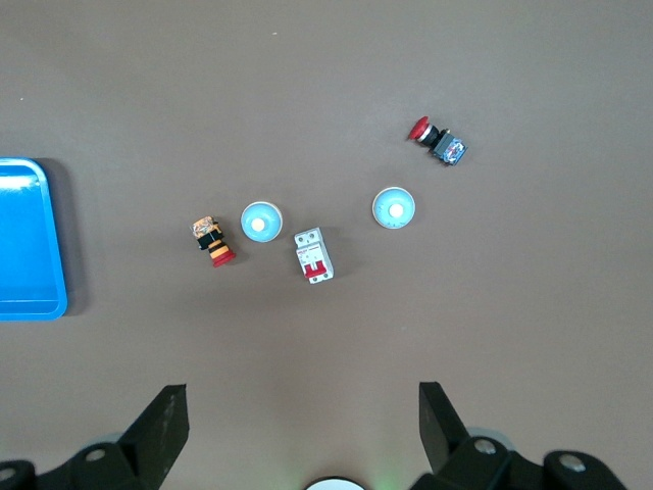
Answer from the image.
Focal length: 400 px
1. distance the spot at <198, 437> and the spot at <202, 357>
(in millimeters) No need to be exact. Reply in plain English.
Measured point to point, the spot at <198, 437> and the spot at <202, 357> are 159 mm apart.
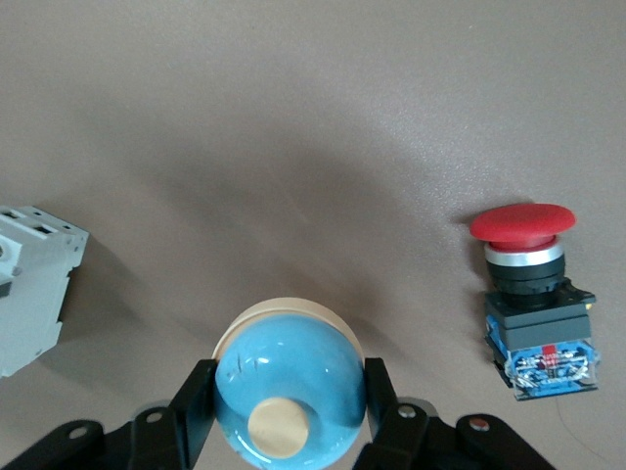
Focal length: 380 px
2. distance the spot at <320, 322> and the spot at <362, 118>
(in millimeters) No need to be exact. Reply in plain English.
Measured point to point, the spot at <320, 322> and the spot at <362, 118> are 92 mm apart.
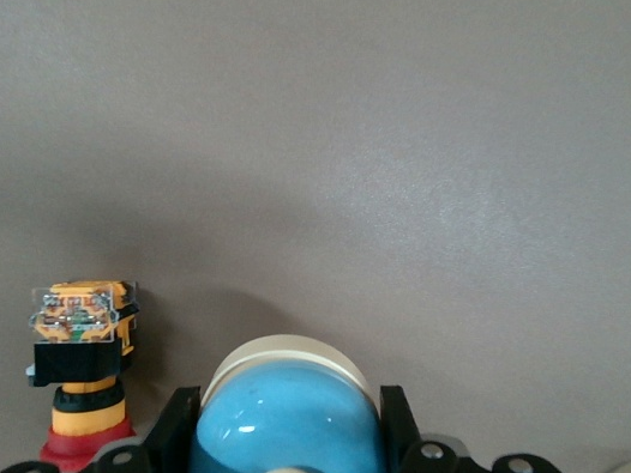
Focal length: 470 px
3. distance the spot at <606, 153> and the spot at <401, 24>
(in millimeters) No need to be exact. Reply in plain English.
Measured point to point, the spot at <606, 153> and the spot at <401, 24> are 116 mm apart.
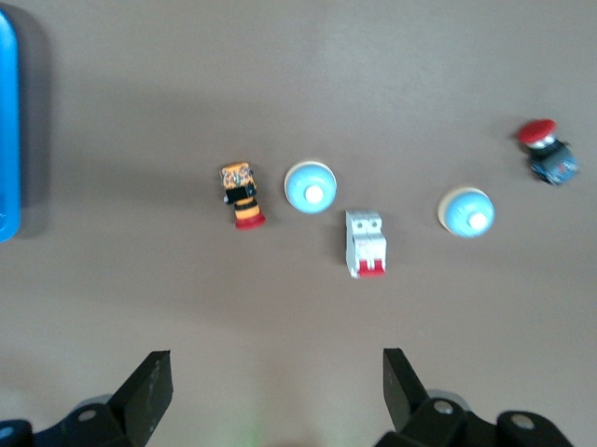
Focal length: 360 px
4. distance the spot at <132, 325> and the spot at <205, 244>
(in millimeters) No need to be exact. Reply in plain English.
Measured point to point, the spot at <132, 325> and the spot at <205, 244> are 171 mm apart.
